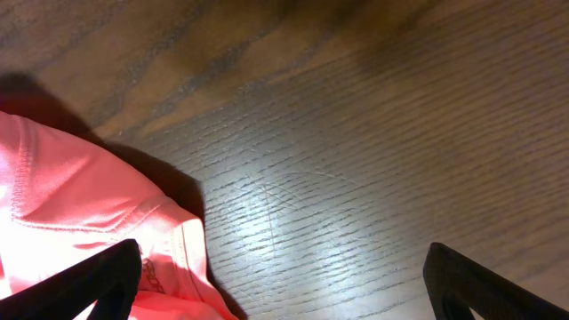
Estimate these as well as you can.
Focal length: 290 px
How deep is the pink T-shirt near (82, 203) relative to the fingertips, in the gripper's pointing direction, in centimeters? Just the number. 4
If you want to line up with the pink T-shirt, is it a left or a right move? left
